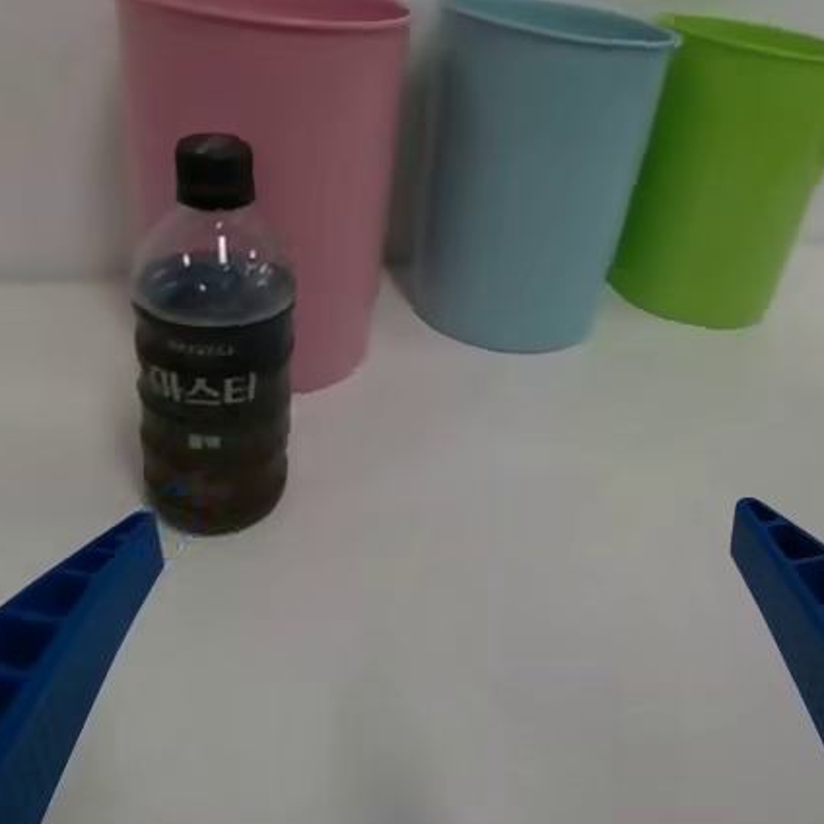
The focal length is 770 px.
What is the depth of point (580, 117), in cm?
47.3
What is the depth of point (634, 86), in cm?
47.5
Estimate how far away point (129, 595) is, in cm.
13.6
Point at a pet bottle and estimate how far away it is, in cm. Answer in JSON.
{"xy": [214, 358], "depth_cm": 31.2}
